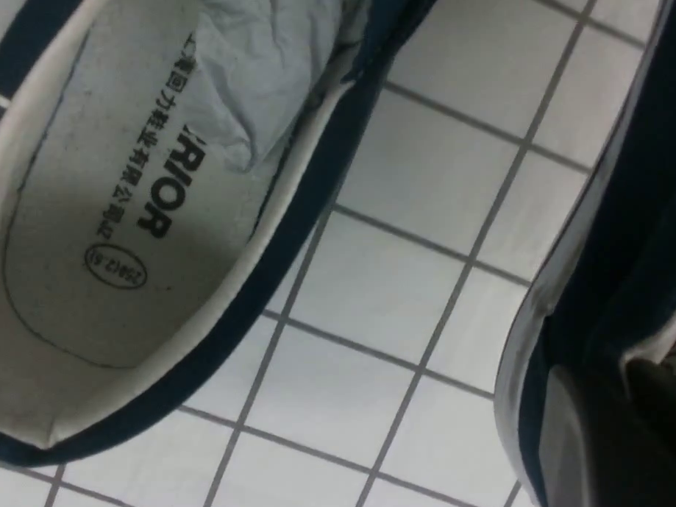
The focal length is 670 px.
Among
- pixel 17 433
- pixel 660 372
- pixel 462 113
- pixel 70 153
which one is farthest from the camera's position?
pixel 462 113

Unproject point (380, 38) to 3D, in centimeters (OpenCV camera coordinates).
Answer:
(0.8, -4.2, 13.1)

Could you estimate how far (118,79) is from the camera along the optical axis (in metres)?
0.173

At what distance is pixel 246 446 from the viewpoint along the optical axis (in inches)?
8.58

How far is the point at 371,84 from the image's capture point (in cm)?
13.7

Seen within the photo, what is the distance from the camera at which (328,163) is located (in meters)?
0.140

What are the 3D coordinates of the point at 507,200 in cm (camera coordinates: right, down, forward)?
(5.2, -1.6, 20.5)

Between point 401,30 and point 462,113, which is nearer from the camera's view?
point 401,30

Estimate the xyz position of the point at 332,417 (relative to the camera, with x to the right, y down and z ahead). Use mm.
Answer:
(-2, 54, 217)

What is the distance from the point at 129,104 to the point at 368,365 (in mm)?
106

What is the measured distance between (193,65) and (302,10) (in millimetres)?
35

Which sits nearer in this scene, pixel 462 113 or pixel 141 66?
pixel 141 66

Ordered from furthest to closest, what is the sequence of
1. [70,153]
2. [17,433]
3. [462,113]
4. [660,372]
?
[462,113], [70,153], [17,433], [660,372]

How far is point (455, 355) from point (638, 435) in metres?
0.125

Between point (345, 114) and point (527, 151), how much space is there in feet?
0.285

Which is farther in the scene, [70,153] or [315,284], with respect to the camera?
[315,284]

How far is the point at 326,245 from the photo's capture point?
0.205 metres

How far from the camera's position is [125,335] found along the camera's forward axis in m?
0.181

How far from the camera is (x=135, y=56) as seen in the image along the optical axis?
0.173 meters

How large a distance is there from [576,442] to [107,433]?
0.302 ft

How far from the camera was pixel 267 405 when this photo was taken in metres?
0.215

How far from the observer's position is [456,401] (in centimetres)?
21.8
